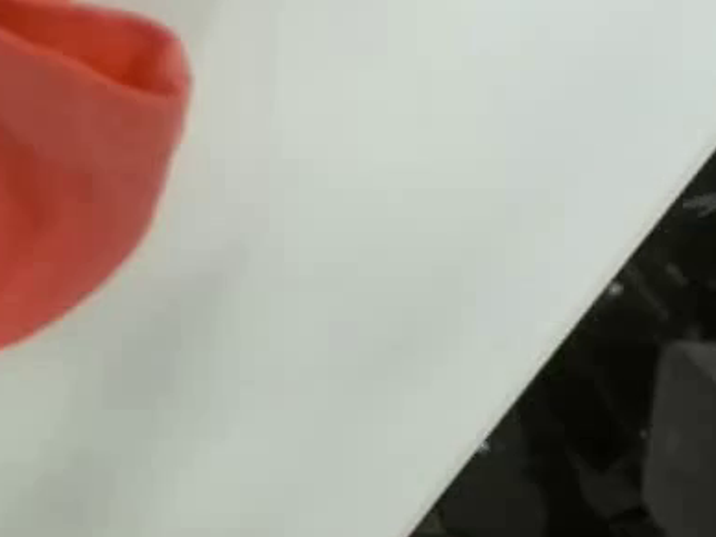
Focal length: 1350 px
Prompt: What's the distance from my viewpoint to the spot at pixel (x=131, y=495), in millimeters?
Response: 303 mm.

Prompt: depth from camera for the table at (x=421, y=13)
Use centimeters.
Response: 25.7 cm, roughly.

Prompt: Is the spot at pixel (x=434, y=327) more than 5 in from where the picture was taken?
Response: Yes

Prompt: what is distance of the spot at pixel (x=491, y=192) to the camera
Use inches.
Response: It's 11.2 in away.

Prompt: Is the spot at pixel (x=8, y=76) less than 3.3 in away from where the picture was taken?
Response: No

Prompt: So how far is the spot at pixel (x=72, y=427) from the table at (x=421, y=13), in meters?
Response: Best guess: 0.112 m.

